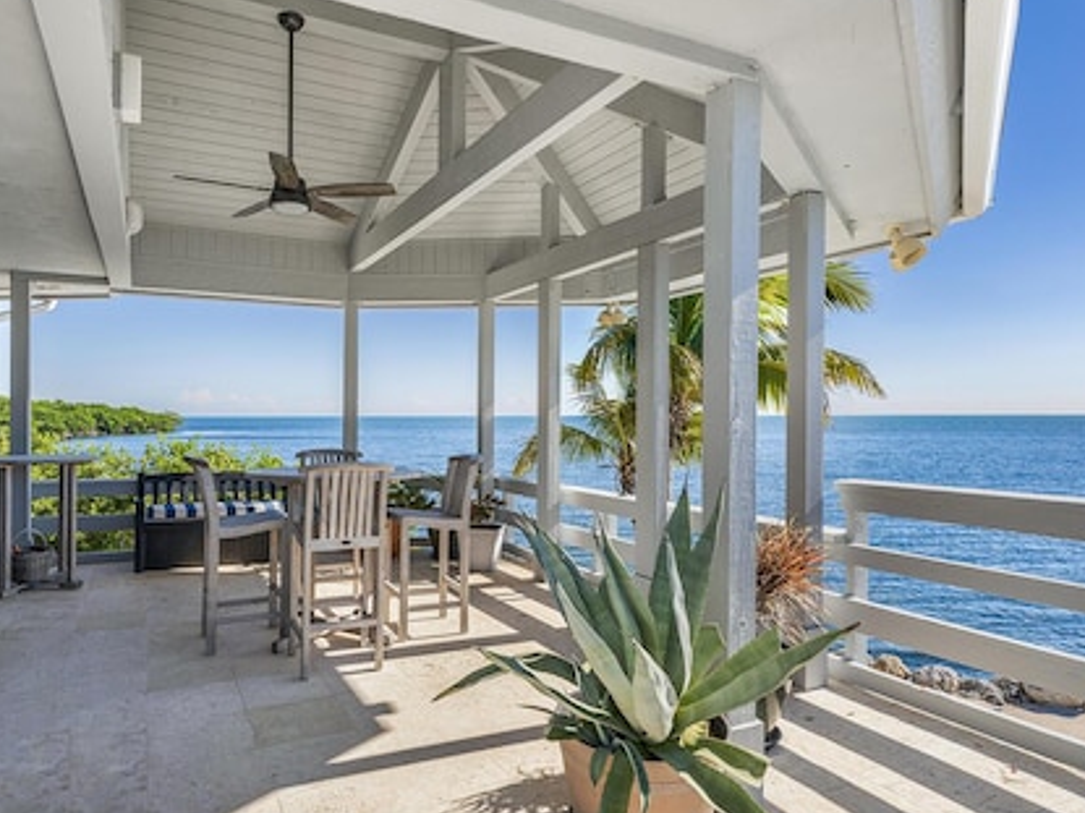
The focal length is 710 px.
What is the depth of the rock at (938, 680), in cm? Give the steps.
Edge pixels: (910, 672), (960, 686)
Real span ≈ 37.8 cm
Span in pixels = sqrt((960 - 910)^2 + (686 - 672)^2) = 52 px
Distance from the camera = focal length * real span / span in pixels = 710 * 37.8 / 52 = 516.1 cm
